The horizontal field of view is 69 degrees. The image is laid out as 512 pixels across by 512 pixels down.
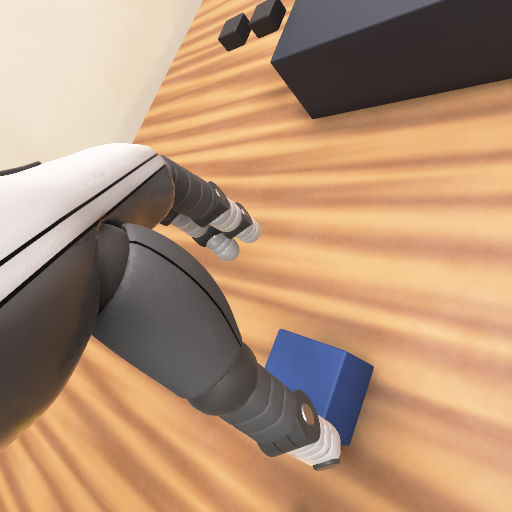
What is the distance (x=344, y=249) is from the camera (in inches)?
13.51

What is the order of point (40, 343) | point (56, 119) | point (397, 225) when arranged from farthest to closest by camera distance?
1. point (56, 119)
2. point (397, 225)
3. point (40, 343)

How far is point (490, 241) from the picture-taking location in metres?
0.270

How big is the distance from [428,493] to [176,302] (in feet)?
0.770

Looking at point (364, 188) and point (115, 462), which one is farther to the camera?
point (115, 462)

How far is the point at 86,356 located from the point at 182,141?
36.8 centimetres

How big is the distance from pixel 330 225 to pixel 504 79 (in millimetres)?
187

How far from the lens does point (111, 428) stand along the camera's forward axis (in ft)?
1.428

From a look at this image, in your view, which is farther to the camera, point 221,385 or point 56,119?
point 56,119

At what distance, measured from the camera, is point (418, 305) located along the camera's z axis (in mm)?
282

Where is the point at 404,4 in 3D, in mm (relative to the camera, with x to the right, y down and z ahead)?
(117, -198, 296)

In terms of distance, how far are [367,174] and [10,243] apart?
34.5cm

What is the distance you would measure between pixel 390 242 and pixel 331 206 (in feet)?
0.255

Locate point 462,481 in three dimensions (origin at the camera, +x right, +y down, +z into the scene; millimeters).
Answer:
(123, 134, 224)

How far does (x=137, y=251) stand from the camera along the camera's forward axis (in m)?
0.083

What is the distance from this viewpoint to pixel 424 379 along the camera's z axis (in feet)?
0.849

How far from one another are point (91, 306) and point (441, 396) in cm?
24.8

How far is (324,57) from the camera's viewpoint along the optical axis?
0.356 meters

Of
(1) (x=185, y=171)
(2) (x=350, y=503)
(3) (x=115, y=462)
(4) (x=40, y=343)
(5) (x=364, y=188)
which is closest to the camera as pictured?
(4) (x=40, y=343)

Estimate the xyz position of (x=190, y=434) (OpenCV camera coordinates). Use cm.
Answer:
(-6.3, 17.2, 36.2)

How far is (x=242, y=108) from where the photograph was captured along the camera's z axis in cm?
55.6

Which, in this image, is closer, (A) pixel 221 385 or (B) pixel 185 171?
(A) pixel 221 385

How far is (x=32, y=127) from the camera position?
67.2 cm
